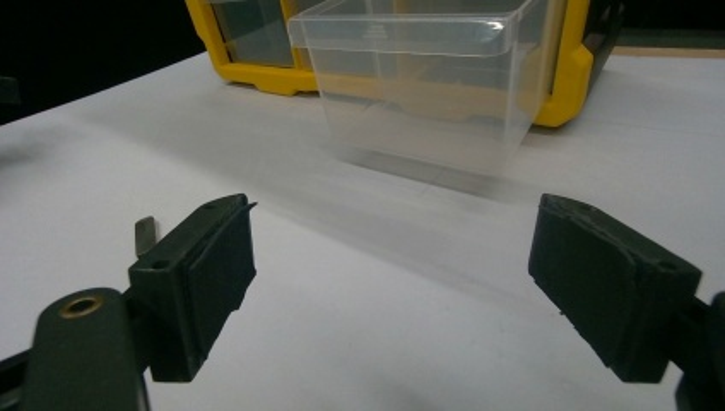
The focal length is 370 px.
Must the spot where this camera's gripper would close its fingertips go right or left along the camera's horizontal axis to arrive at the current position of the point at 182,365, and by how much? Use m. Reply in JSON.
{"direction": "left", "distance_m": 0.043}

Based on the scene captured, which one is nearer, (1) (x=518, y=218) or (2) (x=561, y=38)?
(1) (x=518, y=218)

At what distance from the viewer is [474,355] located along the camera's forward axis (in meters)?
0.141

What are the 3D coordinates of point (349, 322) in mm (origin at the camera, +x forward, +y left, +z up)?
(159, 5, -50)

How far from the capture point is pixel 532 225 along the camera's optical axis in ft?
0.627

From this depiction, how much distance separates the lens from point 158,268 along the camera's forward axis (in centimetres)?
6.7

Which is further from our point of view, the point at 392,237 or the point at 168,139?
the point at 168,139

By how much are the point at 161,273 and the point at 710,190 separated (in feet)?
0.834

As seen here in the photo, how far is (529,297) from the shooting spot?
0.158 meters

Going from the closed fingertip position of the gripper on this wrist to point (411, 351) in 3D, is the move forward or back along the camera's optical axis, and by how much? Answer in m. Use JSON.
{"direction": "forward", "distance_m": 0.033}

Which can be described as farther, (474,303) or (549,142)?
(549,142)

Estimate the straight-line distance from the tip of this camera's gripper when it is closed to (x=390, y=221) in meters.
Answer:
0.096

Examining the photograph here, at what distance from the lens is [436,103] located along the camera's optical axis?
188 millimetres

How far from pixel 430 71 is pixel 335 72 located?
0.190 feet

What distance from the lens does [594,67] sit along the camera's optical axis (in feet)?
0.815

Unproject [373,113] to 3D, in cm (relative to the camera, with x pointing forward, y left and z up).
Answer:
(21.6, -0.7, 5.3)

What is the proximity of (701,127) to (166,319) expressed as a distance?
0.319m

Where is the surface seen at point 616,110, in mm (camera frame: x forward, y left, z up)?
(273, -188, 70)

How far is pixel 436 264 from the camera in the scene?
7.05 inches

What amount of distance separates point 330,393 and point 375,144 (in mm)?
145

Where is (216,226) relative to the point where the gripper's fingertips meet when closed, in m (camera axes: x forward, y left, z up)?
(-0.030, 0.041, 0.002)

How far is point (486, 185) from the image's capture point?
22.2 cm

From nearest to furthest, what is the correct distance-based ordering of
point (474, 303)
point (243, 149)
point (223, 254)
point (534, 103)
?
point (223, 254) < point (474, 303) < point (534, 103) < point (243, 149)

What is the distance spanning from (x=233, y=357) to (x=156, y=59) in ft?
2.541

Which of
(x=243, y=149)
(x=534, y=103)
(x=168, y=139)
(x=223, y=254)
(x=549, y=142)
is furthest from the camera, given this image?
(x=168, y=139)

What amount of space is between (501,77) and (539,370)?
119 millimetres

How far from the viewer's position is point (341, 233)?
206 millimetres
